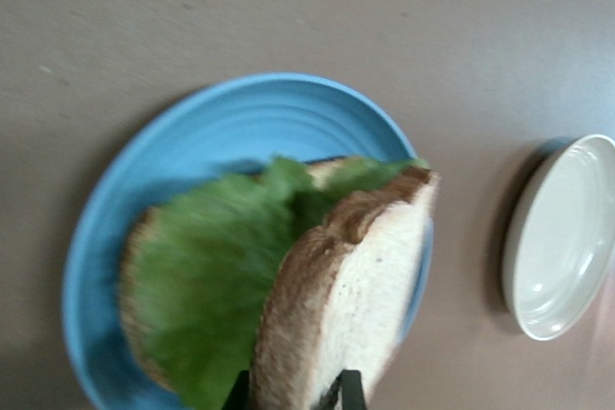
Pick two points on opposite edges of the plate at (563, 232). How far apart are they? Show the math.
True size ≈ 19.3 cm
Edges: (529, 334), (596, 134)
Apparent size = sqrt((596 - 529)^2 + (334 - 134)^2) = 211 px
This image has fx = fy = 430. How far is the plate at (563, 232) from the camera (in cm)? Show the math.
Depth = focal length * true size / apparent size = 430 * 19.3 / 211 = 39.3 cm
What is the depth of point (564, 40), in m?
0.358
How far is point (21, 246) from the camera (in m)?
0.168
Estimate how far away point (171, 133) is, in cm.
17.5
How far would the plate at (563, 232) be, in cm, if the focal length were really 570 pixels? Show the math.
Depth = focal length * true size / apparent size = 570 * 19.3 / 211 = 52.1 cm
